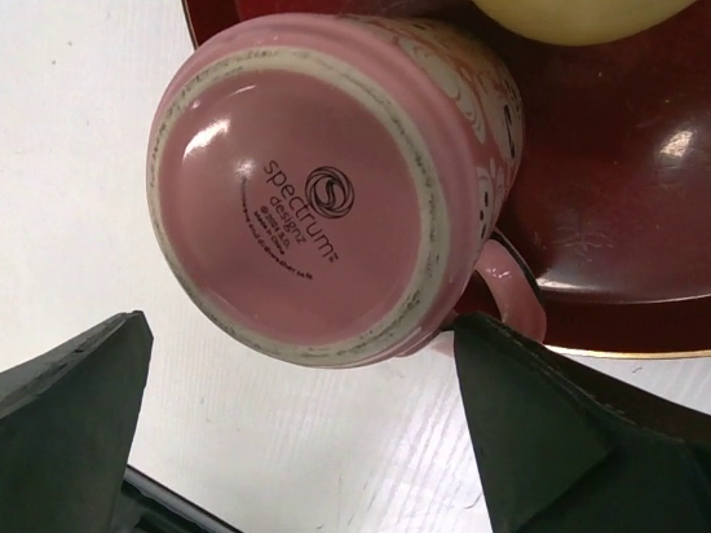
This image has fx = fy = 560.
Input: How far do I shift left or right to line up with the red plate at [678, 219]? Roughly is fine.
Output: Right: 13 cm.
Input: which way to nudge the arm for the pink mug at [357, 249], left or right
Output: Right.
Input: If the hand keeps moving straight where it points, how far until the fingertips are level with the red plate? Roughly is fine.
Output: 5 cm.
